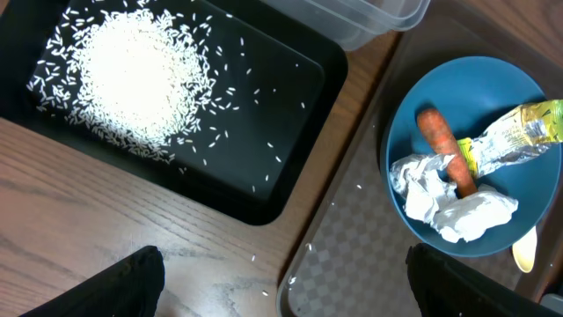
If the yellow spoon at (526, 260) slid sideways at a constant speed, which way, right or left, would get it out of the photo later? Left
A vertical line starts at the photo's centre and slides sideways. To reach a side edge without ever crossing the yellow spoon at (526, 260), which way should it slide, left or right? Left
